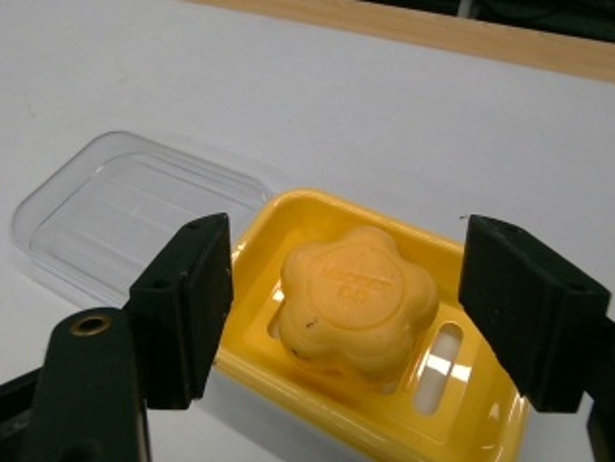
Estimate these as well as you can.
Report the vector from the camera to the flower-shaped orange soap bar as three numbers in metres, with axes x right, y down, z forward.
(0.019, 0.027, 0.156)
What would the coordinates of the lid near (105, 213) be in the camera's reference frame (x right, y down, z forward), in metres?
(-0.122, -0.010, 0.250)
